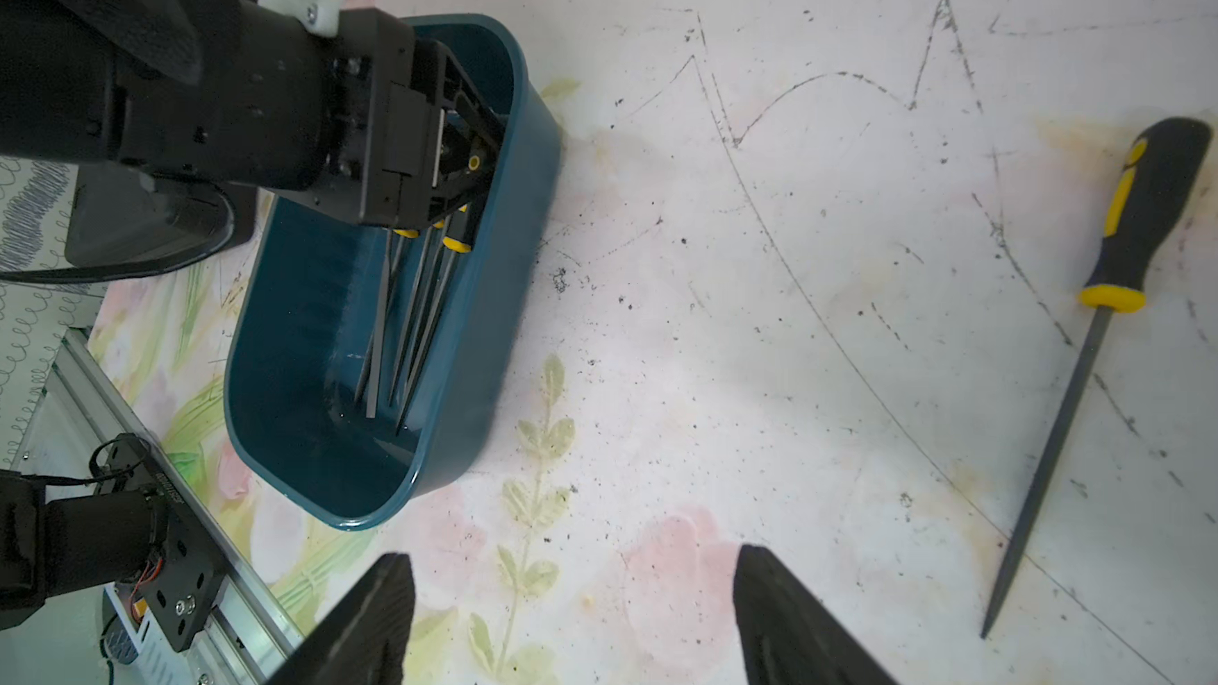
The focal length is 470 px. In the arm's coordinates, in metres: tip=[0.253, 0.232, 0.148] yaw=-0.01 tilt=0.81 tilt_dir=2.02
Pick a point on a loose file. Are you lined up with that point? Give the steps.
Loose file: at (1092, 335)
Going straight down, the gripper lands at: (694, 497)
Error right in the image ≈ 0.140 m
Error up in the image ≈ 0.059 m
Image right, in the arm's axes = (cos(yaw), sin(yaw)) = (cos(-0.01), sin(-0.01)) = (1.000, -0.010)
Image up, in the arm's axes = (-sin(yaw), cos(yaw)) = (0.010, 1.000)
Move = error right × image right + error up × image up = 0.140 × (1.000, -0.010) + 0.059 × (0.010, 1.000) = (0.141, 0.058) m
New position = tip + move = (0.253, 0.232) + (0.141, 0.058) = (0.394, 0.290) m
Length of the move = √(0.141² + 0.058²) = 0.152 m
Lined up (within 0.02 m)? 0.152 ≥ 0.02, so no
